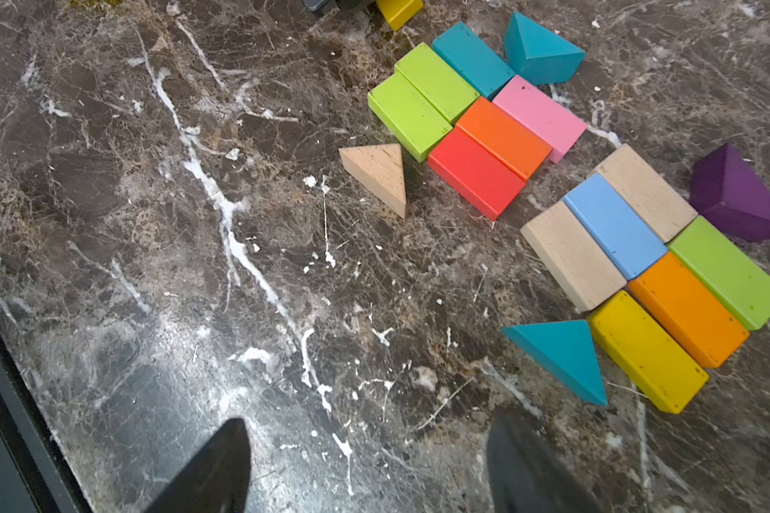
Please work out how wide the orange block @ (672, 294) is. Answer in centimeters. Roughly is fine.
3 centimetres.
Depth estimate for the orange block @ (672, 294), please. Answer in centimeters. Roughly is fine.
22 centimetres.
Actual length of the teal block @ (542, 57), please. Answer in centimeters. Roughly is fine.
6 centimetres.
